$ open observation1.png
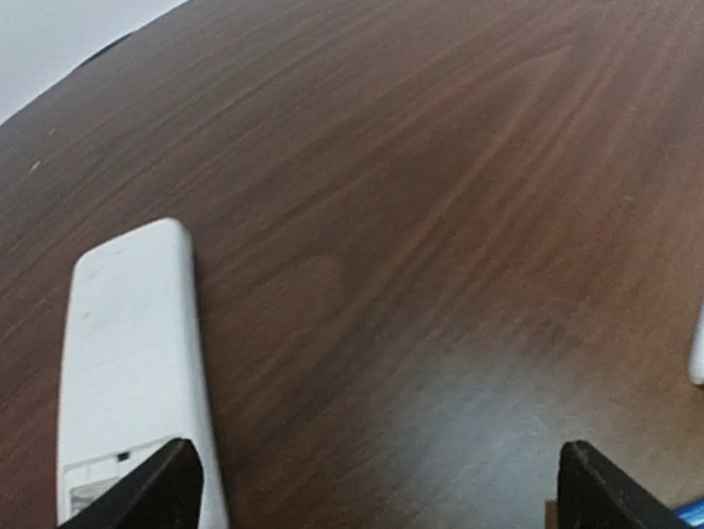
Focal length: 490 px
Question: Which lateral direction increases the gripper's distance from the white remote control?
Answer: right

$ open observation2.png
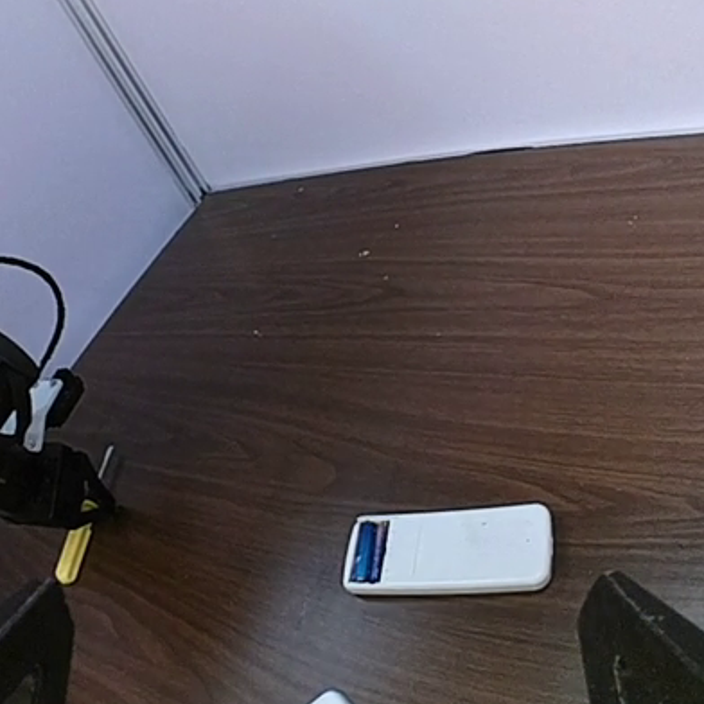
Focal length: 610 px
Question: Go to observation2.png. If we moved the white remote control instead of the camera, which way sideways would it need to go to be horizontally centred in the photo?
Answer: left

